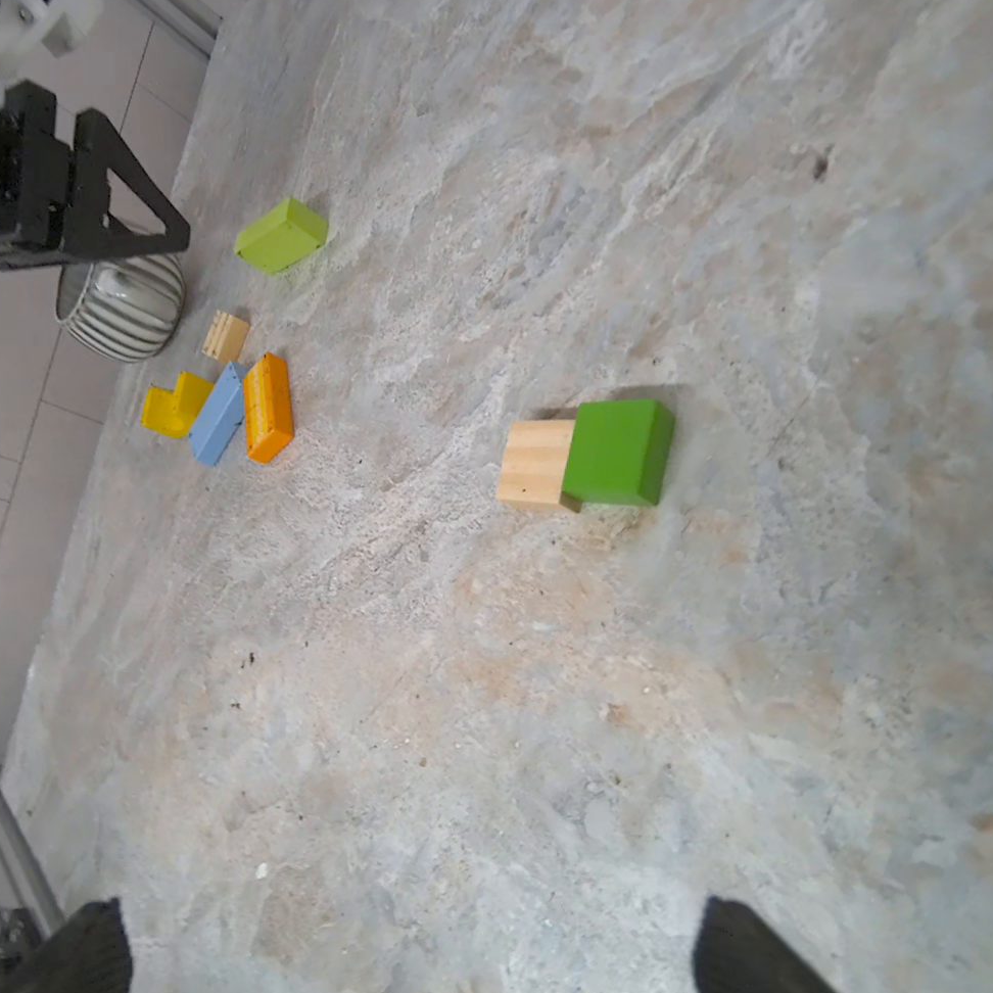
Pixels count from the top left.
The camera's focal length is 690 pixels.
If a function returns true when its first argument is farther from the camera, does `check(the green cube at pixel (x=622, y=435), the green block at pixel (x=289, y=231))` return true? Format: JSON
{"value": "no"}
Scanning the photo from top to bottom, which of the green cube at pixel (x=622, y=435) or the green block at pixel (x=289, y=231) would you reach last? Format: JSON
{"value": "the green cube"}
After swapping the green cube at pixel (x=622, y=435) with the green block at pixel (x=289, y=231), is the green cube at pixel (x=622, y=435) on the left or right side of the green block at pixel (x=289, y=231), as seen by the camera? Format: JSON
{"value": "left"}
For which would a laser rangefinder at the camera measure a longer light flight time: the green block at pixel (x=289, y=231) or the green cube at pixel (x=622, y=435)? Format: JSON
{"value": "the green block"}
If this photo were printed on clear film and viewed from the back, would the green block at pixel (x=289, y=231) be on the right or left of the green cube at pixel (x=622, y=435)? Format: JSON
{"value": "right"}
